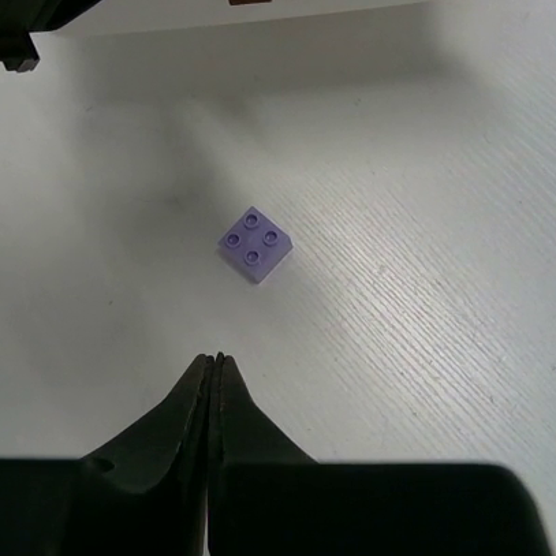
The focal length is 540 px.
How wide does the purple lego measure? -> 3.5 cm.
